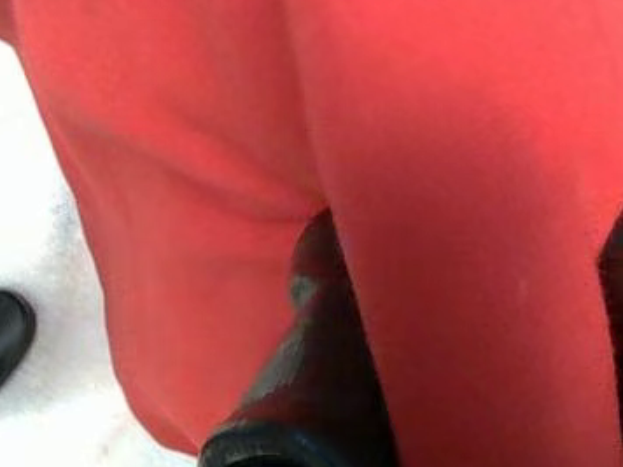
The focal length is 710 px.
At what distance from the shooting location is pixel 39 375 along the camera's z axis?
591 millimetres

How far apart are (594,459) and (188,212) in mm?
79

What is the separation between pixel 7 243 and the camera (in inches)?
23.71

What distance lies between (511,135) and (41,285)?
59.3cm

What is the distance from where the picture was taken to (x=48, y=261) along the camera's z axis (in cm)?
60.0

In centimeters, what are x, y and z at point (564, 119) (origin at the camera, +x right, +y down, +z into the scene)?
(2.2, -1.0, 6.1)

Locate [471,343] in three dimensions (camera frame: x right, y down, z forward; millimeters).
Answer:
(13, 9, 58)

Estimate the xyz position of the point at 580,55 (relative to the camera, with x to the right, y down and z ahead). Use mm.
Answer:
(25, -17, 63)

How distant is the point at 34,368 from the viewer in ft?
1.940

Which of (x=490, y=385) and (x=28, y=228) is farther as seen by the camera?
(x=28, y=228)

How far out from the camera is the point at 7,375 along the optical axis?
0.591m

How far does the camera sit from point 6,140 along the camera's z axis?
0.609 m

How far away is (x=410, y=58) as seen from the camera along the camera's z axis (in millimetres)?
58

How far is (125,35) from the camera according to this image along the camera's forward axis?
0.105 metres

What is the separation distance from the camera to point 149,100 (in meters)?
0.109

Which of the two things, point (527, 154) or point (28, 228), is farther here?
point (28, 228)
